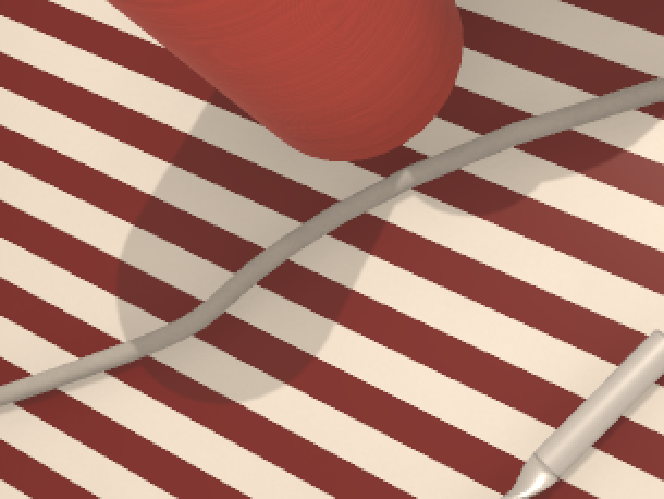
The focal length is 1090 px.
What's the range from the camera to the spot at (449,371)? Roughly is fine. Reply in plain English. I'd estimate 206 mm.
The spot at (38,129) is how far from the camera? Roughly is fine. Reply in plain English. Looks like 247 mm.
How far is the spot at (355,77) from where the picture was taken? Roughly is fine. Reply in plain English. It's roughly 184 mm from the lens.
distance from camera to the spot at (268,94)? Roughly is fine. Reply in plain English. It's about 183 mm away.
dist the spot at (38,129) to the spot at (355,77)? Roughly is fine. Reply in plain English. 94 mm or so.
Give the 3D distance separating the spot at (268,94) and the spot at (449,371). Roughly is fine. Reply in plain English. That's roughly 63 mm.
